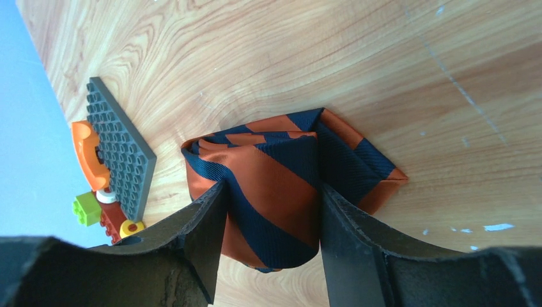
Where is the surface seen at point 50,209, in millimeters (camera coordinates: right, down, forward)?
(-381, 90, 461)

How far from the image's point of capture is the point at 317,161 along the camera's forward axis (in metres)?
0.130

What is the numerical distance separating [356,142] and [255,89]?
0.226 ft

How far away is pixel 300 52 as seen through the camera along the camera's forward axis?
0.137 m

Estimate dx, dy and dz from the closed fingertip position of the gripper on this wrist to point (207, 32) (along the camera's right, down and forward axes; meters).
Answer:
(-0.042, -0.096, 0.026)

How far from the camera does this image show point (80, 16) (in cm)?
29.3

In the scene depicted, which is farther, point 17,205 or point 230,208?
point 17,205

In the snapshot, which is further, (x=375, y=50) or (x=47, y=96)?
(x=47, y=96)

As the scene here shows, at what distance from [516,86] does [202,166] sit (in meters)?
0.126

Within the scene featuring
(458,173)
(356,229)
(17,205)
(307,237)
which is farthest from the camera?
(17,205)

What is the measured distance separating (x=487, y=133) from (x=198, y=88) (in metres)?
0.171

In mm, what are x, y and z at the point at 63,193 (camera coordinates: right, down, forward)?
(-370, 65, 476)

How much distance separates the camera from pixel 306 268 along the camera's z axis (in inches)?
7.12

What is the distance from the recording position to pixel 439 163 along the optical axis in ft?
0.364

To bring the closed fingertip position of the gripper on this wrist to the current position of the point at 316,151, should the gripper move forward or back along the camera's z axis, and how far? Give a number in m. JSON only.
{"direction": "back", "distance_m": 0.021}

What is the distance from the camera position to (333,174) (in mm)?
137

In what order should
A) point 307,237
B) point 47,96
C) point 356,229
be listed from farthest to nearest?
point 47,96
point 307,237
point 356,229

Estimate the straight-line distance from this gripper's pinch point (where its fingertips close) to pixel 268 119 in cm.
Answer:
3.8

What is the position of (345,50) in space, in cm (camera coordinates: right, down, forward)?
(3.1, -4.7, 12.2)

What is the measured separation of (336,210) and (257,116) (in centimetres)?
8.5

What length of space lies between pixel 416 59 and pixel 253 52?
8.6 cm

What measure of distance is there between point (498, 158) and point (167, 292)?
0.115 m

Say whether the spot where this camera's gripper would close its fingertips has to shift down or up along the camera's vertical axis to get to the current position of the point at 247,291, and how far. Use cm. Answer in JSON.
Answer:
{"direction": "down", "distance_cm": 9.9}

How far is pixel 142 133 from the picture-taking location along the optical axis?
0.278 m

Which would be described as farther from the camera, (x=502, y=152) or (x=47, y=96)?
(x=47, y=96)

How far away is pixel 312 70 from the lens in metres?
0.136

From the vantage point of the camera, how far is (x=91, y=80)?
11.84 inches
